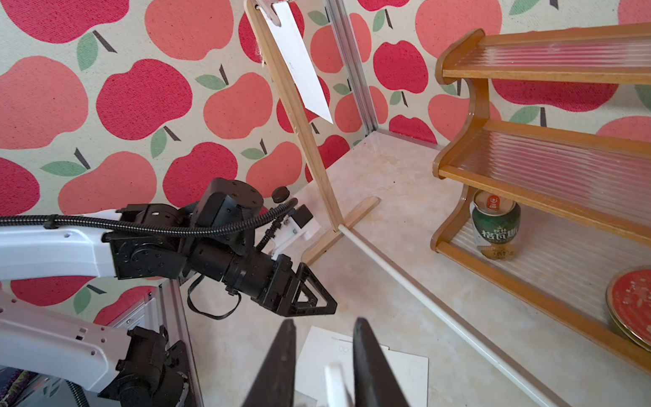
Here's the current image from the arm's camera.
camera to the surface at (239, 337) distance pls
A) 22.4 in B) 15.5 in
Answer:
A
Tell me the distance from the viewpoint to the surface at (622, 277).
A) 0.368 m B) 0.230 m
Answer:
A
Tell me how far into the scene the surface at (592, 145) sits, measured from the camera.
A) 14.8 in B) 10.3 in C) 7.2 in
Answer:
A
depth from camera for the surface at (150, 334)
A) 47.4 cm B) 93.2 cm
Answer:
A
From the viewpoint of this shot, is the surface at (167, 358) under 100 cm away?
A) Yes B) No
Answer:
A
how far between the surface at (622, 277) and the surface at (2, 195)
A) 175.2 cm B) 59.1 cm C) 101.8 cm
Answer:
C
